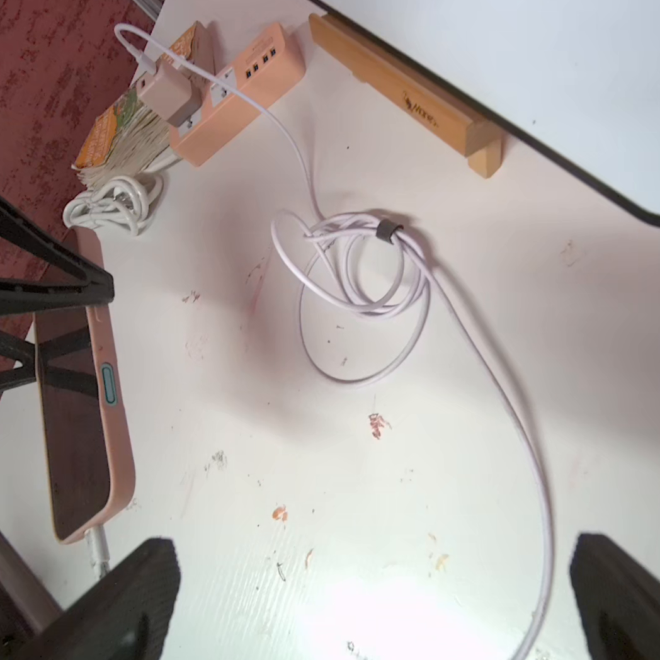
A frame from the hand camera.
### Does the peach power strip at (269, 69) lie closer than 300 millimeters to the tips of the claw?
nope

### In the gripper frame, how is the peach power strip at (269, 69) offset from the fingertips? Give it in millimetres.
left by 98 millimeters, up by 108 millimeters and forward by 400 millimeters

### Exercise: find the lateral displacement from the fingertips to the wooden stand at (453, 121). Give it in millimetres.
right by 46 millimeters

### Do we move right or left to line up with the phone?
left

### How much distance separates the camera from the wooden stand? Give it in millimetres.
about 238 millimeters

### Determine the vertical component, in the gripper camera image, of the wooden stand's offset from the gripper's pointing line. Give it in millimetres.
up by 75 millimeters

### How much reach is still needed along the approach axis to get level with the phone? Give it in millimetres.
about 81 millimeters

